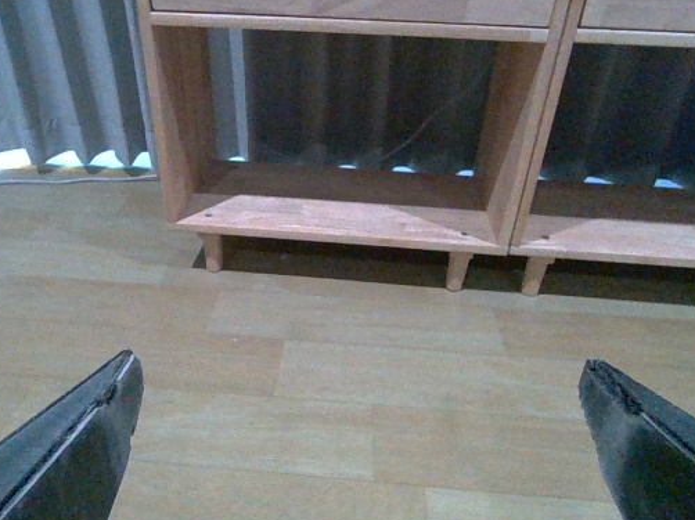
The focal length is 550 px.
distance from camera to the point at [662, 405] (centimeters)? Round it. 9 cm
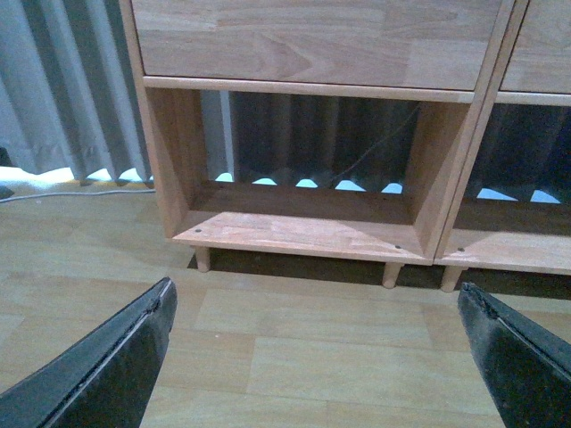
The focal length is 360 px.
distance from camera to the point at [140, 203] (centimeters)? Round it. 114 cm
